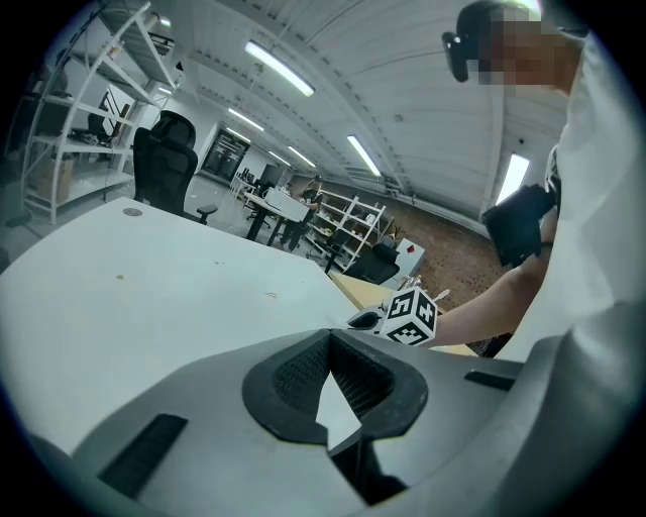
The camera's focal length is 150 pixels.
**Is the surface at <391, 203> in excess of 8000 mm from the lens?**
No.

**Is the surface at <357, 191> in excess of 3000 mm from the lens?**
Yes.

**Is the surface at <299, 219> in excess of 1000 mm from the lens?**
Yes.

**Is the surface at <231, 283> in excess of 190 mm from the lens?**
Yes.

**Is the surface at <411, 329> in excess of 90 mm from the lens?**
Yes.

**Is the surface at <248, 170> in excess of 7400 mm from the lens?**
No.

